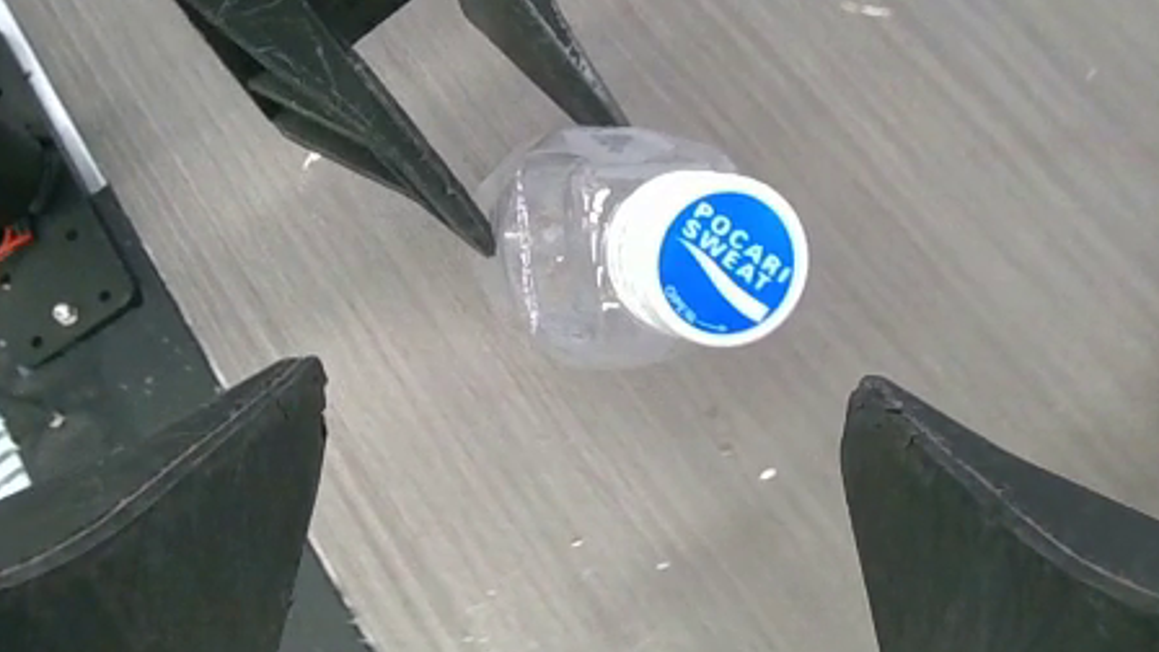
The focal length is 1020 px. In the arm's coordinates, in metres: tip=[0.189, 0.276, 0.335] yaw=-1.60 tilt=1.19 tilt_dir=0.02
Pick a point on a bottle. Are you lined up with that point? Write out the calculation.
Bottle: at (640, 252)
Spot straight below the gripper: (669, 523)
Error right in the picture ~ 0.008 m (as if seen from straight overhead; perspective puts the point's pixel left of the landing spot)
Error up in the picture ~ 0.027 m
Picture right, in the arm's axes = (cos(yaw), sin(yaw)) = (cos(-1.60), sin(-1.60)) = (-0.029, -1.000)
Picture up, in the arm's axes = (-sin(yaw), cos(yaw)) = (1.000, -0.029)
Move = error right * picture right + error up * picture up = 0.008 * (-0.029, -1.000) + 0.027 * (1.000, -0.029) = (0.027, -0.009) m
Target = tip + move = (0.189, 0.276) + (0.027, -0.009) = (0.216, 0.267) m
Distance to move = sqrt(0.027**2 + (-0.009)**2) = 0.028 m
Lined up (within 0.02 m)? 0.028 >= 0.02, so no
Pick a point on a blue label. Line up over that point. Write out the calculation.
Blue label: at (728, 247)
Spot straight below the gripper: (669, 523)
Error right in the picture ~ 0.023 m
Error up in the picture ~ 0.028 m
Picture right, in the arm's axes = (cos(yaw), sin(yaw)) = (cos(-1.60), sin(-1.60)) = (-0.029, -1.000)
Picture up, in the arm's axes = (-sin(yaw), cos(yaw)) = (1.000, -0.029)
Move = error right * picture right + error up * picture up = 0.023 * (-0.029, -1.000) + 0.028 * (1.000, -0.029) = (0.027, -0.024) m
Target = tip + move = (0.189, 0.276) + (0.027, -0.024) = (0.216, 0.252) m
Distance to move = sqrt(0.027**2 + (-0.024)**2) = 0.036 m
Lined up before moving (within 0.02 m)? 0.036 >= 0.02, so no
